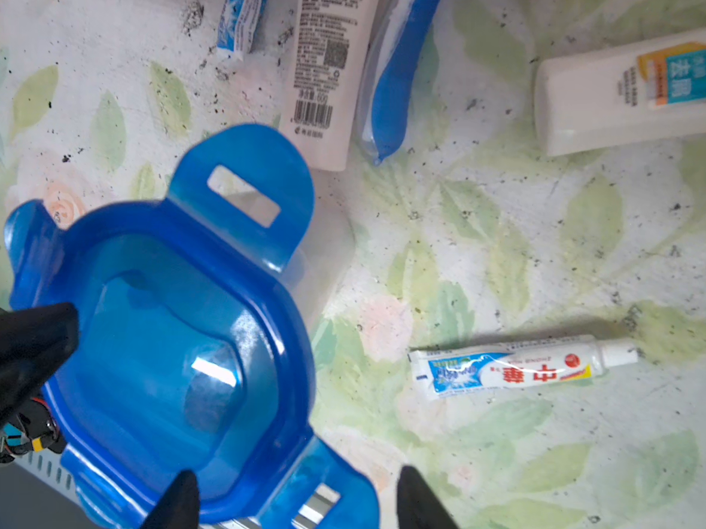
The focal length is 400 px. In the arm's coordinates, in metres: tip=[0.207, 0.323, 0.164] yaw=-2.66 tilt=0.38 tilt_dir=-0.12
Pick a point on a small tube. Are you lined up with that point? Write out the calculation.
Small tube: at (518, 365)
Where the gripper would land: (378, 283)
Gap right in the picture ≈ 0.073 m
Gap up in the picture ≈ -0.028 m
Picture right, in the arm's axes = (cos(yaw), sin(yaw)) = (cos(-2.66), sin(-2.66)) = (-0.886, -0.463)
Picture up, in the arm's axes = (-sin(yaw), cos(yaw)) = (0.463, -0.886)
Move = gap right * picture right + gap up * picture up = 0.073 * (-0.886, -0.463) + (-0.028) * (0.463, -0.886) = (-0.078, -0.009) m
New position = tip + move = (0.207, 0.323) + (-0.078, -0.009) = (0.129, 0.314) m
Distance to move = sqrt((-0.078)^2 + (-0.009)^2) = 0.079 m
Lined up (within 0.02 m)? 0.079 >= 0.02, so no
